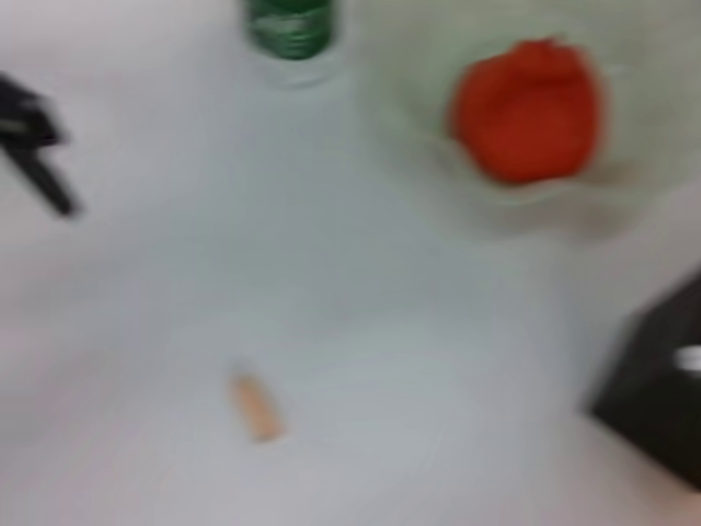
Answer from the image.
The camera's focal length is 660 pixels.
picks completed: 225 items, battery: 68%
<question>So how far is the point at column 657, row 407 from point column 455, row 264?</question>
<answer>approximately 142 mm</answer>
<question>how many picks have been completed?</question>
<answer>225 items</answer>
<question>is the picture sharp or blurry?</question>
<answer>pretty blurry</answer>
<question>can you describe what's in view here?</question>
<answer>a pale surface has a few things spread out on it. there's a round red item in a pale, see-through container near the top right, part of a green object at the top, and a small tan piece lower down. black objects poke in from the left and right edges.</answer>
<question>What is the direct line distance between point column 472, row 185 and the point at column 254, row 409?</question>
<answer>approximately 188 mm</answer>
